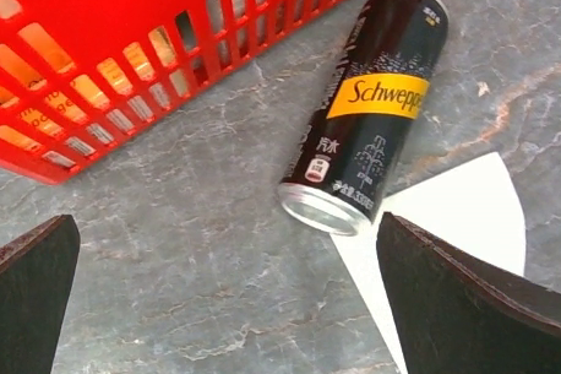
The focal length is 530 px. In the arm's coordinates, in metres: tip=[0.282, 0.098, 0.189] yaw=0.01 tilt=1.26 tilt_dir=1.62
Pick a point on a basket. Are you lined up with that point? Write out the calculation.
Basket: at (9, 17)
Going straight down, the gripper lands at: (268, 304)
Offset right in the image ≈ -0.083 m
Offset up in the image ≈ 0.087 m
Image right, in the arm's axes = (cos(yaw), sin(yaw)) = (cos(0.01), sin(0.01)) = (1.000, 0.010)
Image up, in the arm's axes = (-sin(yaw), cos(yaw)) = (-0.010, 1.000)
Move = offset right × image right + offset up × image up = -0.083 × (1.000, 0.010) + 0.087 × (-0.010, 1.000) = (-0.084, 0.086) m
Goal = tip + move = (0.282, 0.098) + (-0.084, 0.086) = (0.198, 0.184) m
Length of the move = √((-0.084)² + 0.086²) = 0.120 m
Lined up (within 0.02 m)? 0.120 ≥ 0.02, so no
